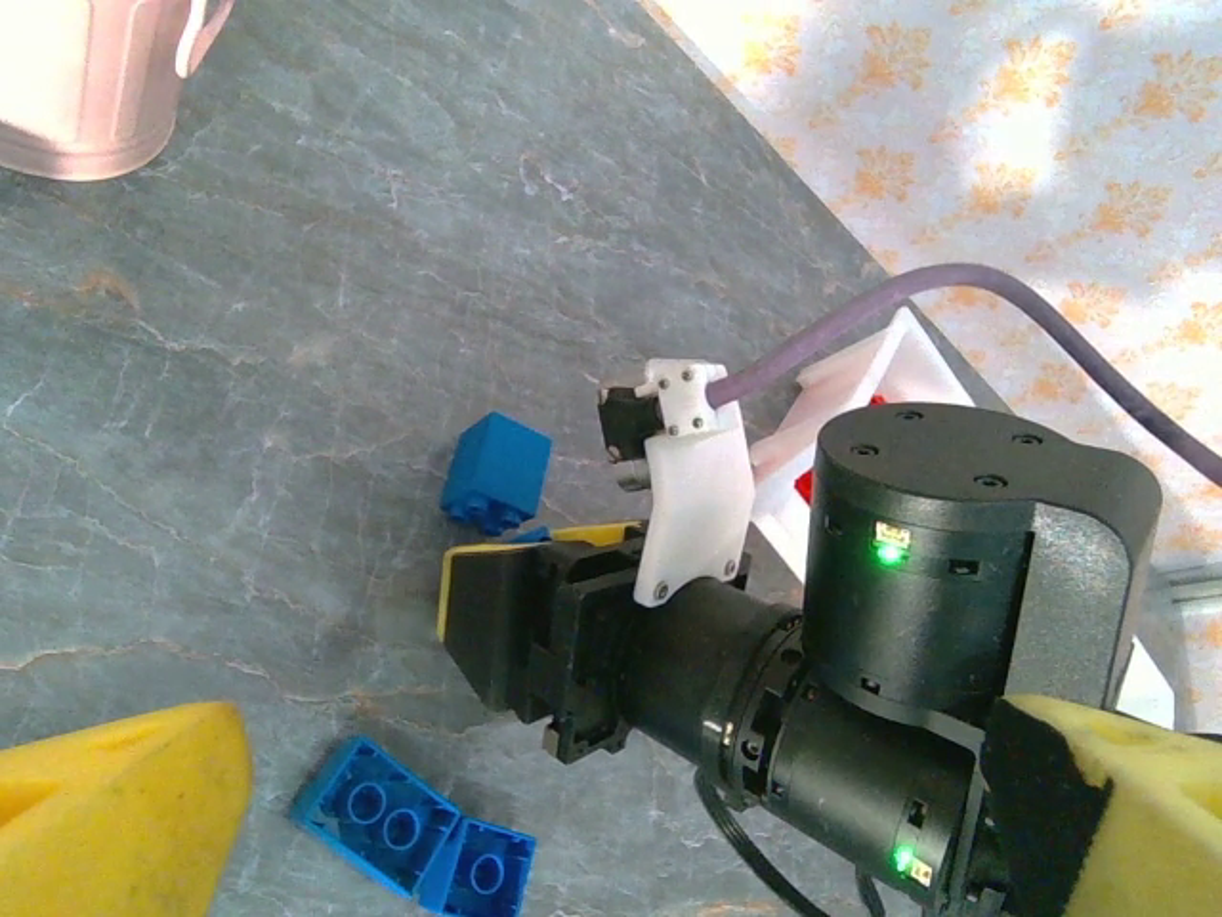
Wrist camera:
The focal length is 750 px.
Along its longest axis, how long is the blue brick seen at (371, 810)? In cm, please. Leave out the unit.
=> 5.0
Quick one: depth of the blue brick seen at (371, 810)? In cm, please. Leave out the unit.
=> 25.7
